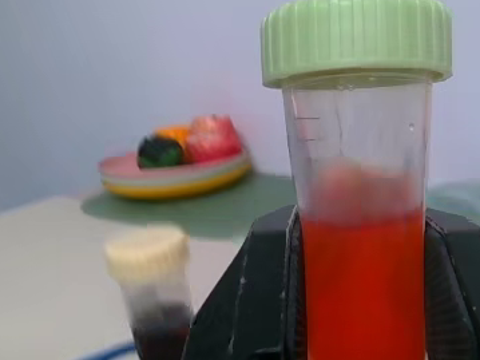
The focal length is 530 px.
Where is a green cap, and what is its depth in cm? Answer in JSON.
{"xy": [346, 30], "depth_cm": 7.2}
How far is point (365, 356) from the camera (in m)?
0.09
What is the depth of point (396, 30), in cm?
7.3
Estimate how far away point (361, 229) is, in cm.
8.5
